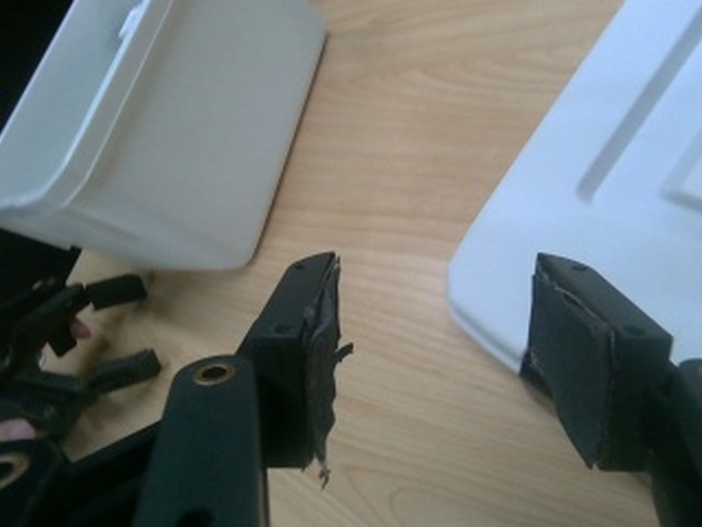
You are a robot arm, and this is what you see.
1. Relative to the camera, is pixel (231, 308) nearer than pixel (439, 446)? (Y/N)
N
2. Relative to the camera, is pixel (696, 93) nearer than pixel (549, 126)? (Y/N)
Y
3. Relative to the camera, is pixel (126, 451) nearer than pixel (483, 293)? (Y/N)
Y
4. What depth would a depth sensor at the camera report for pixel (477, 468)?
It's about 18.9 cm away.
5. What's the 3D distance pixel (549, 126) to pixel (477, 468)?
Close to 14.5 cm.
